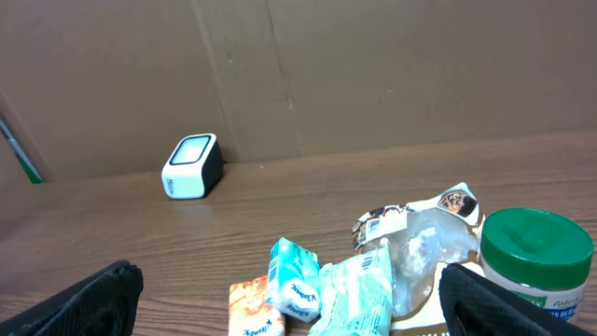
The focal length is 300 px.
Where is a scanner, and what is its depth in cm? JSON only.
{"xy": [194, 167], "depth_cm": 56.3}
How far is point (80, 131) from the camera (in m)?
0.780
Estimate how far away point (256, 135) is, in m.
0.670
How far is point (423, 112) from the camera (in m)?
0.569
